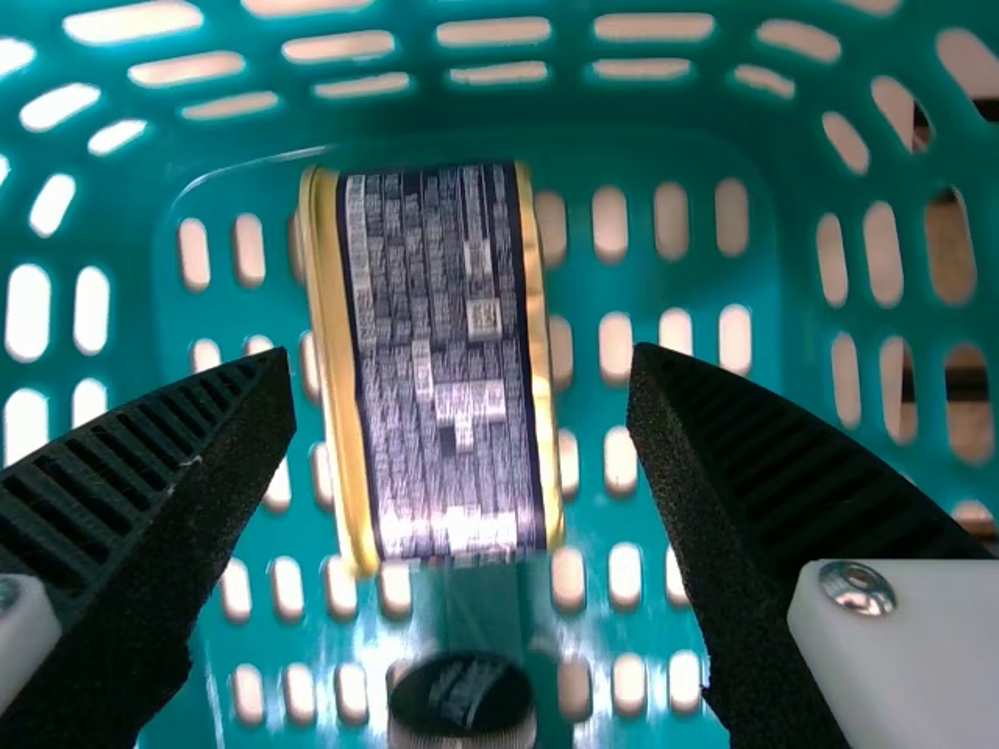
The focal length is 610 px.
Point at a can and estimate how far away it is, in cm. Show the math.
Location: (439, 367)
Edge pixels: (411, 169), (458, 558)
Apparent size = sqrt((458 - 411)**2 + (558 - 169)**2) = 392 px
Physical size ~ 8.8 cm
Distance from the camera = focal length * physical size / apparent size = 610 * 8.8 / 392 = 13.7 cm
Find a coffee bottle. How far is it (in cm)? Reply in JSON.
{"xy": [464, 693], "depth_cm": 15.7}
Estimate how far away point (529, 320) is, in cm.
13.2
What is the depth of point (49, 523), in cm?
8.1
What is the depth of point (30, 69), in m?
0.125
